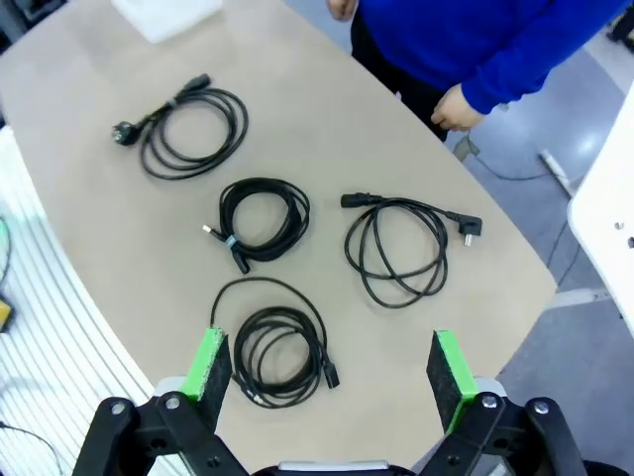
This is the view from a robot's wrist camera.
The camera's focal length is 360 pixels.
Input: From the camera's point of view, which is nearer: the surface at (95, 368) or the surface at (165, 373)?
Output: surface at (165, 373)
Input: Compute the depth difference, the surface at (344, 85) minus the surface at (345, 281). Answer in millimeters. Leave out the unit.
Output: 77
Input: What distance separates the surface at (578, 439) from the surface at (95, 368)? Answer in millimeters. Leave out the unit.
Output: 2113
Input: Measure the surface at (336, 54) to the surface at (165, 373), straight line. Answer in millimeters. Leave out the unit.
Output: 605
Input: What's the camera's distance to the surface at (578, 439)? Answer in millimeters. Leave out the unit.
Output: 1337
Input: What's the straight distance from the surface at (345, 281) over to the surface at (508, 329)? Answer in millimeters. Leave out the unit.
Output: 286
